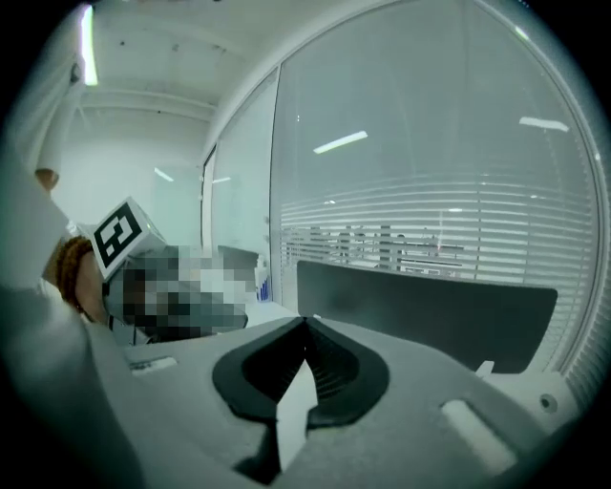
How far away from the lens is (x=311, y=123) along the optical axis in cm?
53.1

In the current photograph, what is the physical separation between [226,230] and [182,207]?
1.74 m

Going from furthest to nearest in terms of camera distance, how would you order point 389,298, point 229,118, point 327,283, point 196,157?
point 196,157 → point 229,118 → point 327,283 → point 389,298

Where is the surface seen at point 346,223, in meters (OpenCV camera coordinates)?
(0.136, -0.072, 0.472)

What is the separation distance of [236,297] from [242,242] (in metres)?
0.38

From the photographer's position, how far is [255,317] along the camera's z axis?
58.5cm

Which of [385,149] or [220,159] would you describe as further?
[220,159]

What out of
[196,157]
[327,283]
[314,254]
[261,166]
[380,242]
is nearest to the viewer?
[380,242]

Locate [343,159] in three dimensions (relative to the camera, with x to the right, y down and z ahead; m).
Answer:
(0.133, -0.298, 0.457)

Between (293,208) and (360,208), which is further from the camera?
(293,208)

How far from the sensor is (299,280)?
55.9 cm

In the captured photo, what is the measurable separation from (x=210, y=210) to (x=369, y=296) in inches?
74.67

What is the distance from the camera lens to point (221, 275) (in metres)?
1.17

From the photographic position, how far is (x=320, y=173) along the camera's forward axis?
526 millimetres

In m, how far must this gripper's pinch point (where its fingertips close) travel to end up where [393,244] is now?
0.37

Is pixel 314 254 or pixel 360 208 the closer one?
pixel 360 208

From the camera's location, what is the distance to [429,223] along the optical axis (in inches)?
12.05

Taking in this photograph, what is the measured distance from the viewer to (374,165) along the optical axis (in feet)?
1.27

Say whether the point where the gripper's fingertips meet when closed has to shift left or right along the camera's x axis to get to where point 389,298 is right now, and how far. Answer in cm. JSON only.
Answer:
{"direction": "right", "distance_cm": 23.0}

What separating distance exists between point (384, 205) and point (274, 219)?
1.692 feet

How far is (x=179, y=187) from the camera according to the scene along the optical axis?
1.96m

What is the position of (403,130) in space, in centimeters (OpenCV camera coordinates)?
(29.1, -34.0, 31.2)

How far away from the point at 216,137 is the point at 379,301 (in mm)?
2520

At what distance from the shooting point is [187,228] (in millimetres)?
2100

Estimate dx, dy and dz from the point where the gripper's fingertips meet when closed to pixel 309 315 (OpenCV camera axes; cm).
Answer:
(2.4, 22.7, 42.5)

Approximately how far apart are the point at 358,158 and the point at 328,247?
1.079ft

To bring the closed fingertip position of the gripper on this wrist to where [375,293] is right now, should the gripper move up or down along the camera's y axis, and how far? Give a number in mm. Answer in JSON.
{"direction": "down", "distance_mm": 84}
